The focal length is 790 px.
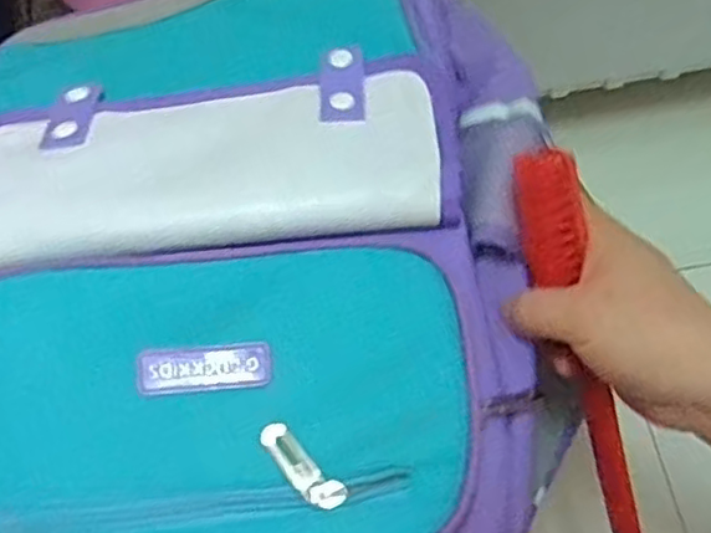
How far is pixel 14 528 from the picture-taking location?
0.32 metres

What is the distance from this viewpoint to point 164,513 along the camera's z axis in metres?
0.34

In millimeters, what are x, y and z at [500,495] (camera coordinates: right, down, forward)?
(67, 106, 365)

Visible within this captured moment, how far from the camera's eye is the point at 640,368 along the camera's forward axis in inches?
13.59

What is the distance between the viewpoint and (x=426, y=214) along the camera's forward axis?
0.39 meters

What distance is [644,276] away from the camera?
354 millimetres

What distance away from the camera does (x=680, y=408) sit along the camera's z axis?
0.34 m

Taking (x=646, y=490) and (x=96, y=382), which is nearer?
(x=96, y=382)

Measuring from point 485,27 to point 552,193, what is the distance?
4.77 inches

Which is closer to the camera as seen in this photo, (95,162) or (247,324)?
(247,324)

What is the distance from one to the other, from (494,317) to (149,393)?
168mm

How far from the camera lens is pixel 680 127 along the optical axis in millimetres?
891

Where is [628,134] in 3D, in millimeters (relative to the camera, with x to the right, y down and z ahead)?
(312, -151, 900)

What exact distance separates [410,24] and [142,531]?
0.967 ft

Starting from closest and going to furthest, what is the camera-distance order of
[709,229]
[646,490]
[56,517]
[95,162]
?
[56,517], [95,162], [646,490], [709,229]

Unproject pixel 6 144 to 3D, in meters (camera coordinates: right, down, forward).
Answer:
(-0.185, -0.065, 0.419)

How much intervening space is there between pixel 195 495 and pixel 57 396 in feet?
0.24

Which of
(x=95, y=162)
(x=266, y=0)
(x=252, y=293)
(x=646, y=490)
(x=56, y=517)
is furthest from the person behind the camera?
(x=646, y=490)

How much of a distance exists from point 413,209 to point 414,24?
0.12 metres

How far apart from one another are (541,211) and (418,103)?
0.09m

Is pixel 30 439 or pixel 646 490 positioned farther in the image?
pixel 646 490

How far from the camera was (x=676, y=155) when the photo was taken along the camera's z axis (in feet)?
2.96

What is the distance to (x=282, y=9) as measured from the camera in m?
0.46
